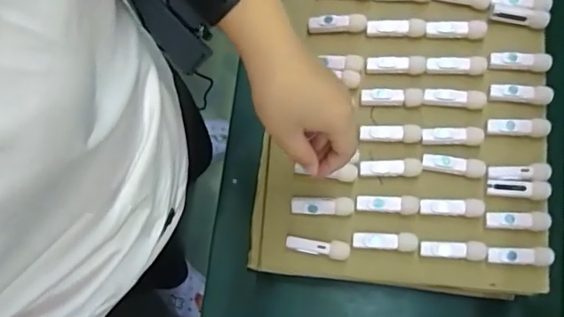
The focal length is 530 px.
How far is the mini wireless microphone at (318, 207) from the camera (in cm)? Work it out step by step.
Opposite edges: (290, 206), (354, 206)
Actual size parallel to the image plane: about 6.7 cm
Apparent size = 354 - 290 = 64 px
Distance = focal length * actual size / apparent size = 530 * 6.7 / 64 = 55.5 cm
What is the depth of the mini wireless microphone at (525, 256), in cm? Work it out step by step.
Opposite edges: (486, 257), (554, 257)
Actual size parallel to the image plane: about 6.9 cm
Apparent size = 554 - 486 = 68 px
Distance = focal length * actual size / apparent size = 530 * 6.9 / 68 = 53.8 cm
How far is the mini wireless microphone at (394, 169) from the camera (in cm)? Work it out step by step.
Opposite edges: (358, 168), (422, 167)
Actual size parallel to the image plane: about 6.7 cm
Apparent size = sqrt((422 - 358)^2 + (168 - 167)^2) = 64 px
Distance = focal length * actual size / apparent size = 530 * 6.7 / 64 = 55.5 cm
